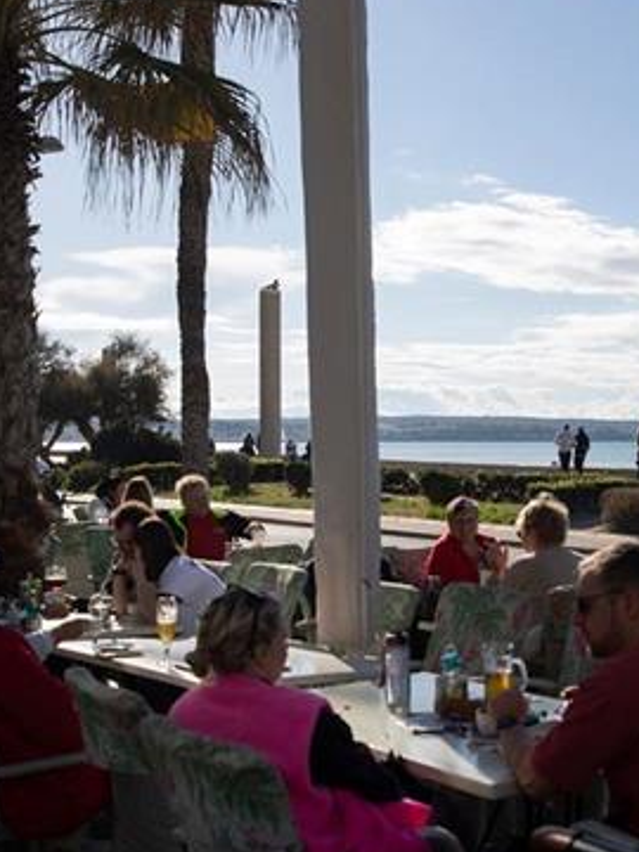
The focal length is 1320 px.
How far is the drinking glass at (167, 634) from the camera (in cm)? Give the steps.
Endpoints: (167, 594), (167, 665)
Real size: about 33.0 cm
Size in pixels = 665 - 594 = 71 px
Depth = focal length * real size / size in pixels = 1320 * 33.0 / 71 = 613.5 cm
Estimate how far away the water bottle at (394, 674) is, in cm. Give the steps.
Endpoints: (396, 633), (395, 715)
Real size: about 28.6 cm
Size in pixels = sqrt((396 - 395)^2 + (715 - 633)^2) = 82 px
Depth = focal length * real size / size in pixels = 1320 * 28.6 / 82 = 460.4 cm
